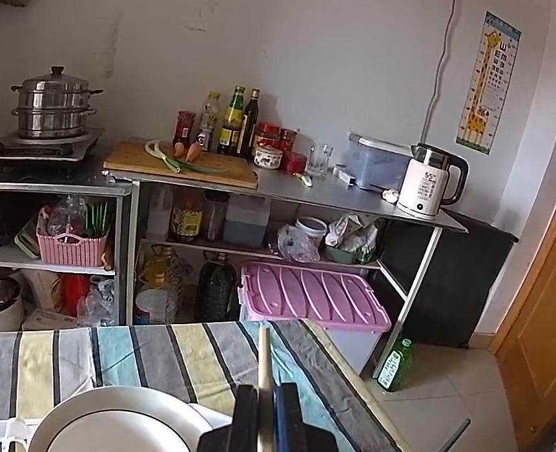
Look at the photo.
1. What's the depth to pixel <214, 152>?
It's 1.5 m away.
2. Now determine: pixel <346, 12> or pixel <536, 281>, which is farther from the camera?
The farther one is pixel <536, 281>.
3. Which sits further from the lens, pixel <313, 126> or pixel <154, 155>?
Pixel <313, 126>, it's more distant.
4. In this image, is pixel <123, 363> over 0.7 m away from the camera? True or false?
false
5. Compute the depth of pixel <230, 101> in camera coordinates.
1.4 m from the camera.
